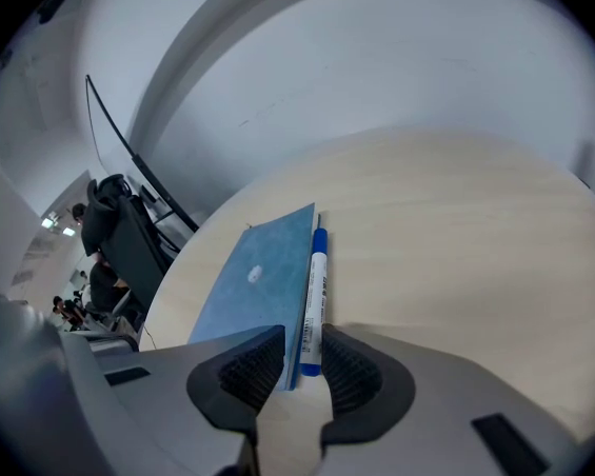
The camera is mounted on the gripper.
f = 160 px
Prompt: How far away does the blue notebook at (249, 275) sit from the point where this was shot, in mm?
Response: It's roughly 194 millimeters from the lens.

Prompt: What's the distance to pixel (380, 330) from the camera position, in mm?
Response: The depth is 101 millimeters.

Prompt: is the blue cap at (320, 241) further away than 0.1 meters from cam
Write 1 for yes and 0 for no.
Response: 1

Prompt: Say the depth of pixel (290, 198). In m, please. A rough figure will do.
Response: 0.33 meters or so.

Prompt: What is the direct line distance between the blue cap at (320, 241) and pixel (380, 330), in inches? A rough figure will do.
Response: Straight line: 4 inches.

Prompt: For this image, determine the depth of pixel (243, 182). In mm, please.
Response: Maybe 1014 millimeters.

